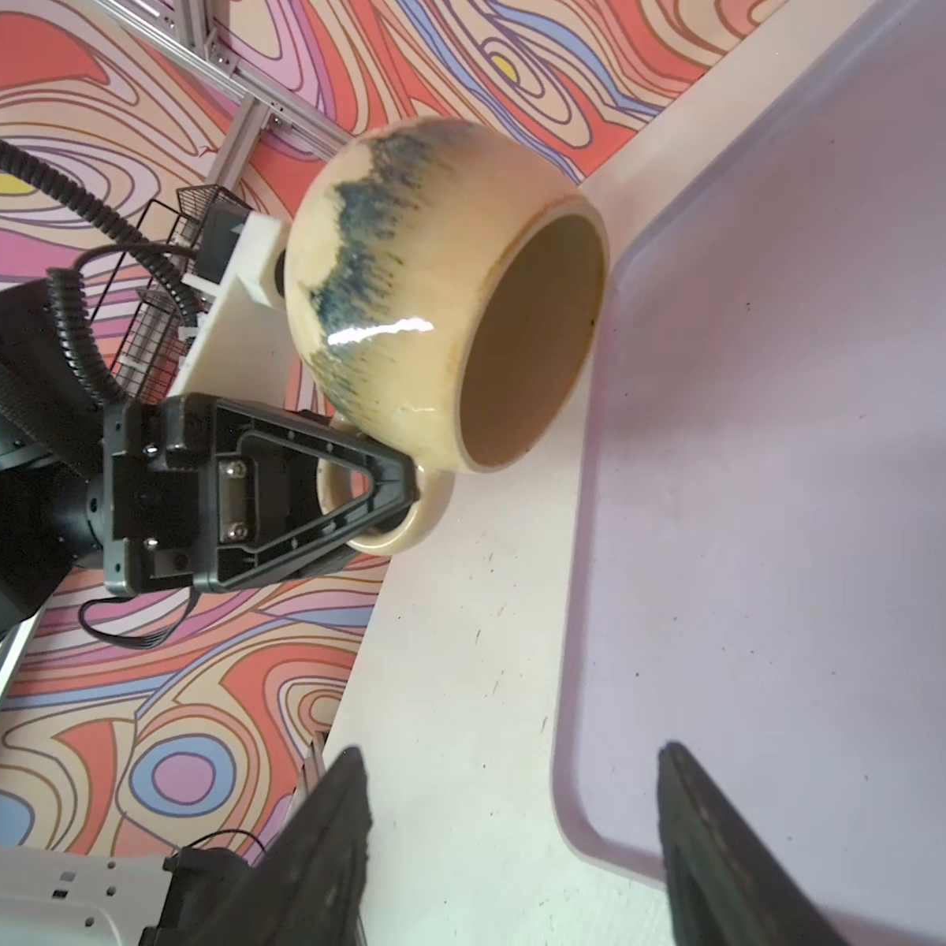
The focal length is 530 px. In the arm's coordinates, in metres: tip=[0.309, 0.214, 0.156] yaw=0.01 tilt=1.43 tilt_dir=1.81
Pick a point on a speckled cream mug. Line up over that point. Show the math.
Speckled cream mug: at (445, 251)
Spot straight below the gripper: (914, 883)
Error right in the image ≈ 0.034 m, after correcting for the viewing angle (in raw pixels, the point is left of the landing spot)
Error up in the image ≈ 0.100 m
Image right, in the arm's axes = (cos(yaw), sin(yaw)) = (cos(0.01), sin(0.01)) = (1.000, 0.010)
Image up, in the arm's axes = (-sin(yaw), cos(yaw)) = (-0.010, 1.000)
Move = error right · image right + error up · image up = 0.034 · (1.000, 0.010) + 0.100 · (-0.010, 1.000) = (0.033, 0.100) m
Goal = tip + move = (0.309, 0.214) + (0.033, 0.100) = (0.342, 0.314) m
Length of the move = √(0.033² + 0.100²) = 0.105 m
Lined up before the move (within 0.02 m)? 0.105 ≥ 0.02, so no
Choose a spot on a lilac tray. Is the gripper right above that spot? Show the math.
Lilac tray: at (934, 553)
Spot straight below the gripper: (914, 883)
Error right in the image ≈ 0.052 m
Error up in the image ≈ 0.072 m
Image right, in the arm's axes = (cos(yaw), sin(yaw)) = (cos(0.01), sin(0.01)) = (1.000, 0.010)
Image up, in the arm's axes = (-sin(yaw), cos(yaw)) = (-0.010, 1.000)
Move = error right · image right + error up · image up = 0.052 · (1.000, 0.010) + 0.072 · (-0.010, 1.000) = (0.051, 0.073) m
Goal = tip + move = (0.309, 0.214) + (0.051, 0.073) = (0.360, 0.287) m
Length of the move = √(0.051² + 0.073²) = 0.089 m
Lined up (within 0.02 m)? 0.089 ≥ 0.02, so no
